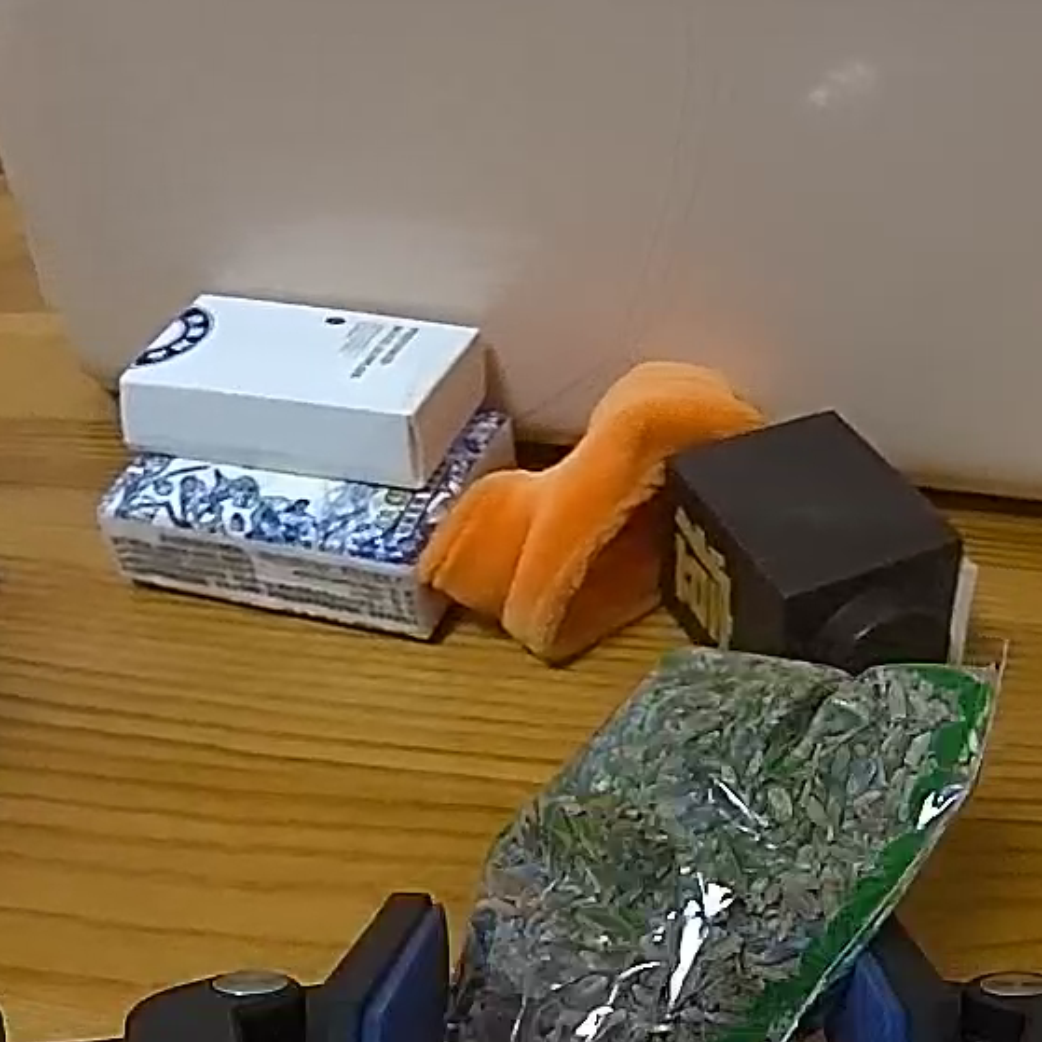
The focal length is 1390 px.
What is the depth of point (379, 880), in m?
0.200
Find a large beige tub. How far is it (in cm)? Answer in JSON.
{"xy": [703, 120], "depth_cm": 21.3}
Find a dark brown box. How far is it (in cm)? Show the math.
Location: (815, 558)
Edge pixels: (670, 542), (960, 542)
Span in pixels = 960 - 670 = 290 px
Real span ≈ 4.7 cm
Depth = focal length · real span / span in pixels = 1390 · 4.7 / 290 = 22.5 cm
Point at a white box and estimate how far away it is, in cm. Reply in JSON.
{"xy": [312, 390], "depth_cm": 23.1}
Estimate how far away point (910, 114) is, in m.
0.204
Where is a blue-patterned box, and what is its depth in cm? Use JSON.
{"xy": [274, 539], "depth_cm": 23.1}
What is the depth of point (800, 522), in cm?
21.2
